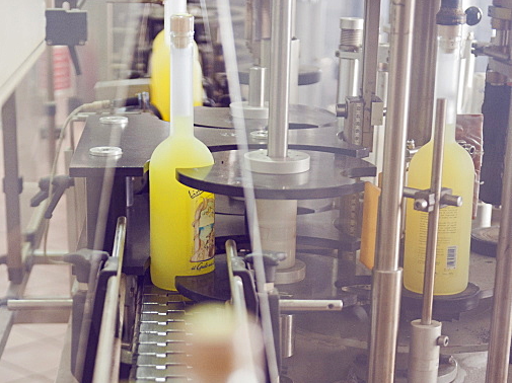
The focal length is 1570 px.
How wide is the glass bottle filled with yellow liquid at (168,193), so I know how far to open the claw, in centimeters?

Somewhere near 6.3 cm.

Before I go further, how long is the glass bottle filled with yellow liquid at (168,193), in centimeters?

Estimated 26.9 cm.

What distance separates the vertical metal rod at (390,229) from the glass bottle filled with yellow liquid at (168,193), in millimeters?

Just about 220 mm.

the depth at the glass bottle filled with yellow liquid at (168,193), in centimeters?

That's 153.6 cm.

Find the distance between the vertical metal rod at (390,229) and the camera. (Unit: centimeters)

The vertical metal rod at (390,229) sits about 152.5 cm away.

